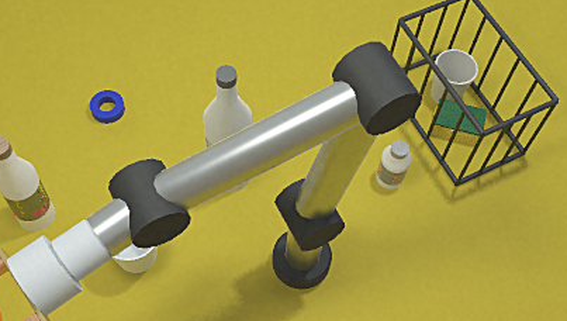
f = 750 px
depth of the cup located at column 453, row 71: 141.7 cm
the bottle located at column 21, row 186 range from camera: 113.8 cm
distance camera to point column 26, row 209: 118.9 cm
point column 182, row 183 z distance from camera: 87.9 cm
